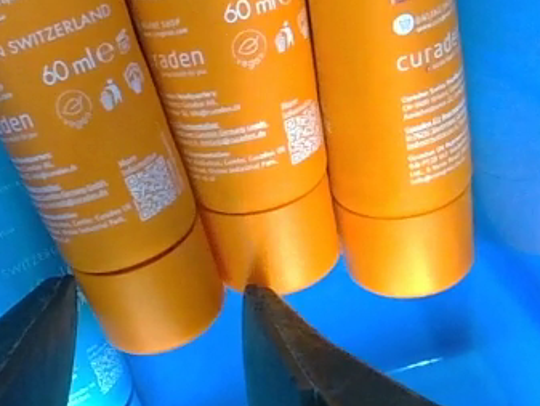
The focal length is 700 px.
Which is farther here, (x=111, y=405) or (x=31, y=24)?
(x=111, y=405)

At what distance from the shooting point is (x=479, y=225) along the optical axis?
173 mm

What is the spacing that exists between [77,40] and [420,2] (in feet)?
0.20

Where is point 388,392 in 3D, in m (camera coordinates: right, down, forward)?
(0.014, 0.023, 0.088)

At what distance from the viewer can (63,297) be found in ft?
0.41

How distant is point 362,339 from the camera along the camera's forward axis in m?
0.20

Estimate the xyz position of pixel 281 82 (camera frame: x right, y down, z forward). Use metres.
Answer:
(0.001, -0.021, 0.126)

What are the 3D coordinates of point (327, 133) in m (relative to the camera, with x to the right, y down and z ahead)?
(0.011, -0.014, 0.142)

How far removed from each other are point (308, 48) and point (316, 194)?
30mm

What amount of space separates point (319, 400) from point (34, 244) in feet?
0.27

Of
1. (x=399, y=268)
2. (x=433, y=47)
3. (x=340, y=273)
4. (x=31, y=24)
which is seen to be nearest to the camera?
(x=31, y=24)

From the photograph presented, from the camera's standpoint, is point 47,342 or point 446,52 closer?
point 47,342

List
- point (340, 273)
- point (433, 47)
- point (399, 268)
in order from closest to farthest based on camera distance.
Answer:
point (433, 47), point (399, 268), point (340, 273)

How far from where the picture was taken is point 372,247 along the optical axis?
0.15 metres

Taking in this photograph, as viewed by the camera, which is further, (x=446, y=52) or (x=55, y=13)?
(x=446, y=52)

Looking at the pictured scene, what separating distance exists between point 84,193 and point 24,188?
0.03 m

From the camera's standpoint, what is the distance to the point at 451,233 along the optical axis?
0.15m

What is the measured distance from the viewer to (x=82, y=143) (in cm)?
11.6

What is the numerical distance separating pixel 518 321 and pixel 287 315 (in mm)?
75

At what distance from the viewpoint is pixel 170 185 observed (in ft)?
0.42

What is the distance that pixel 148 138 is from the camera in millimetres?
123

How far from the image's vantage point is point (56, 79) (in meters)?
0.11

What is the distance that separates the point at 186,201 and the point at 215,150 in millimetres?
12
